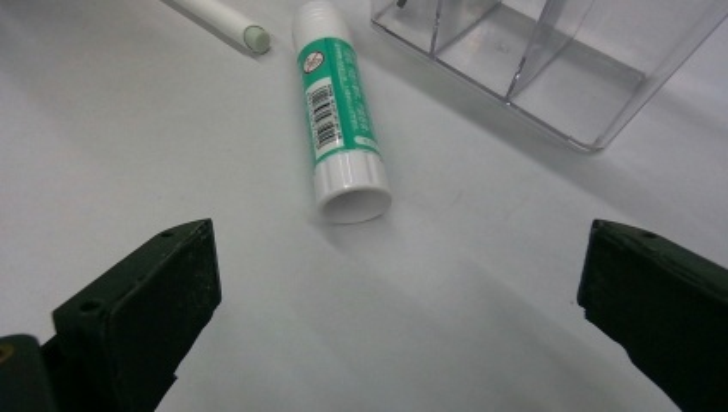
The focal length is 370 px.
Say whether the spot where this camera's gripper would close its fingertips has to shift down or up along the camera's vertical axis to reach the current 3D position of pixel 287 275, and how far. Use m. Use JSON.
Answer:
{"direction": "down", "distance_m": 0.018}

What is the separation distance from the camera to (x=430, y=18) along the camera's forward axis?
19.3 cm

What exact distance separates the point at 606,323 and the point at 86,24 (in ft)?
0.863

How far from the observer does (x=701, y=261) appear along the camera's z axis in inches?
2.64

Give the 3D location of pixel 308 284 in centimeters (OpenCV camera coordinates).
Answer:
(-1.9, 2.7, 12.7)

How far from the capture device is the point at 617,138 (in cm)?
15.3

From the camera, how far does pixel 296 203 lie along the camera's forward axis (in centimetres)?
14.2

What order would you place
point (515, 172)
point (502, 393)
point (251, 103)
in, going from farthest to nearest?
point (251, 103) > point (515, 172) > point (502, 393)

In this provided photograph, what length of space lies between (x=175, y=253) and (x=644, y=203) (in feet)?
0.514

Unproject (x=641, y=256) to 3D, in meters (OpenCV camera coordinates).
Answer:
(0.053, 0.010, 0.071)

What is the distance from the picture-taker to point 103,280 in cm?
6.1

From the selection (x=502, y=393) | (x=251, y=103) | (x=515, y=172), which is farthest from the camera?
(x=251, y=103)

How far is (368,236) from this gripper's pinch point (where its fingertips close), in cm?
2.4

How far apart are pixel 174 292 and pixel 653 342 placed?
91 mm

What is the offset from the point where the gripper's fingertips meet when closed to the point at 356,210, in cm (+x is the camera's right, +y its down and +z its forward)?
(-1.1, -0.5, 1.7)

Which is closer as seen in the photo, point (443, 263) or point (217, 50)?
point (443, 263)

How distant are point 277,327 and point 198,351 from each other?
25mm

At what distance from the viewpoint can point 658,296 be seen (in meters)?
0.069

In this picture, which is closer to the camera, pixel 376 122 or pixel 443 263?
pixel 443 263

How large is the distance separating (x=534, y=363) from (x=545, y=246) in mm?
40

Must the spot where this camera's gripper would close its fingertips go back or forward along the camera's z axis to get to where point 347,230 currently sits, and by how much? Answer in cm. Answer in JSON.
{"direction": "forward", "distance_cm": 2.4}

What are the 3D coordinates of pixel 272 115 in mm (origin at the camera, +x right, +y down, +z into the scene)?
(-40, -39, 164)

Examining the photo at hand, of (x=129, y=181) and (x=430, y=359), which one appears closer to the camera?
(x=430, y=359)

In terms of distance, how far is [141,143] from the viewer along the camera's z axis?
158 mm

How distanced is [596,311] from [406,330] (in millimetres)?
56

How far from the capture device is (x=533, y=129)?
0.156 m

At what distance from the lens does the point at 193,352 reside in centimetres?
11.7
